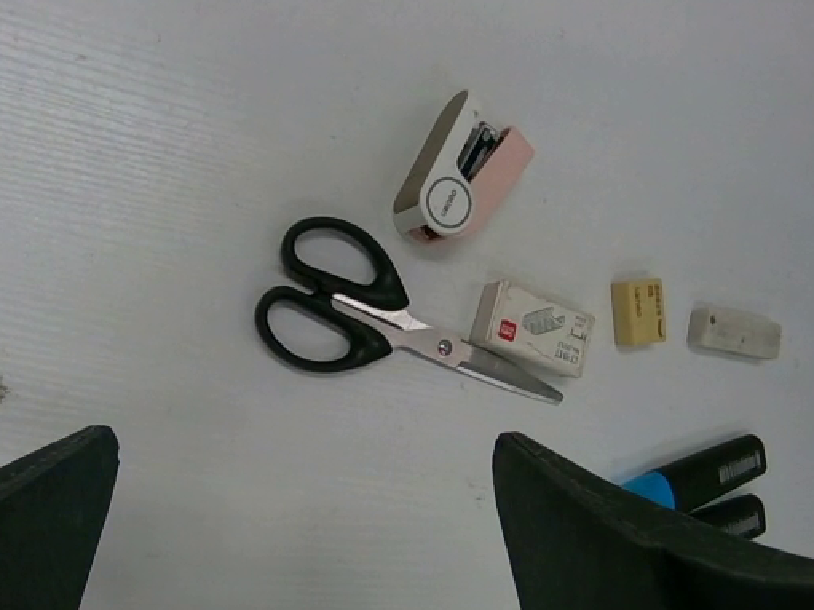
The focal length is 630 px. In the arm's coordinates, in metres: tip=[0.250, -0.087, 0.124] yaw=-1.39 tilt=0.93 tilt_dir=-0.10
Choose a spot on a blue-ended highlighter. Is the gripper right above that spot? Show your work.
Blue-ended highlighter: at (687, 484)
Where the gripper would land: (218, 410)
Gap right in the image ≈ 0.235 m
Gap up in the image ≈ -0.042 m
Image right, in the arm's axes = (cos(yaw), sin(yaw)) = (cos(-1.39), sin(-1.39)) = (0.180, -0.984)
Image up, in the arm's axes = (-sin(yaw), cos(yaw)) = (0.984, 0.180)
Move = gap right × image right + gap up × image up = 0.235 × (0.180, -0.984) + (-0.042) × (0.984, 0.180) = (0.001, -0.239) m
Target = tip + move = (0.250, -0.087) + (0.001, -0.239) = (0.251, -0.326) m
Length of the move = √(0.001² + (-0.239)²) = 0.239 m
Lined up (within 0.02 m)? 0.239 ≥ 0.02, so no
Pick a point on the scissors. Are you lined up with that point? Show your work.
Scissors: at (371, 313)
Where the gripper would land: (218, 410)
Gap right in the image ≈ 0.065 m
Gap up in the image ≈ 0.040 m
Image right, in the arm's axes = (cos(yaw), sin(yaw)) = (cos(-1.39), sin(-1.39)) = (0.180, -0.984)
Image up, in the arm's axes = (-sin(yaw), cos(yaw)) = (0.984, 0.180)
Move = gap right × image right + gap up × image up = 0.065 × (0.180, -0.984) + 0.040 × (0.984, 0.180) = (0.051, -0.057) m
Target = tip + move = (0.250, -0.087) + (0.051, -0.057) = (0.301, -0.144) m
Length of the move = √(0.051² + (-0.057)²) = 0.076 m
Lined up (within 0.02 m)? 0.076 ≥ 0.02, so no
